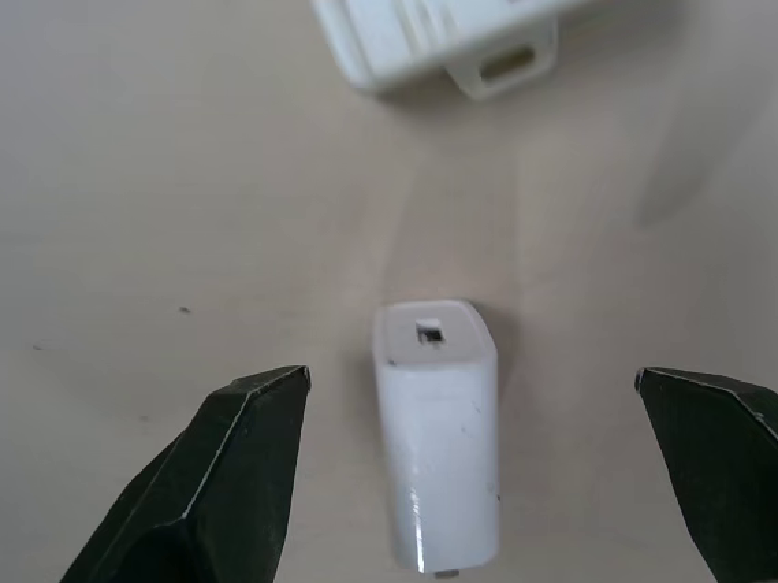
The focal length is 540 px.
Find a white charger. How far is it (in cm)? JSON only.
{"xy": [435, 430], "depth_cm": 10.8}
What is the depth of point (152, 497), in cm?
6.1
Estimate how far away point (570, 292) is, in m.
0.14
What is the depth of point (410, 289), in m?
0.14
